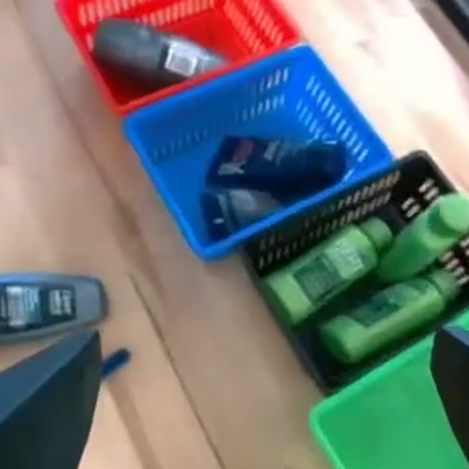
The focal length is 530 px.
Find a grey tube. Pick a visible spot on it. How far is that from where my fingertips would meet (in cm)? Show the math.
Where the fingertips would meet: pixel (281, 360), depth ~ 10.9 cm
Grey tube: pixel (145, 49), depth ~ 39.1 cm
Forward = object depth - fingertip depth = 39.1 - 10.9 = 28.2 cm
Right of the fingertips ~ -7.4 cm
Down from the fingertips ~ -18.4 cm
Distance = sqrt(forward**2 + right**2 + down**2) = sqrt(28.2**2 + (-7.4)**2 + (-18.4)**2) = 34.5 cm
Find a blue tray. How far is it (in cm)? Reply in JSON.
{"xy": [337, 112], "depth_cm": 38.4}
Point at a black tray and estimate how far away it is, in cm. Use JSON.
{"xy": [466, 263], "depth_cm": 36.9}
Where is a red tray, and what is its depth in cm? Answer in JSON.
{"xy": [199, 5], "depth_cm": 44.8}
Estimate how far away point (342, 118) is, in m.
0.38
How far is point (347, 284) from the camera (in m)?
0.36
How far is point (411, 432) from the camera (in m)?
0.35
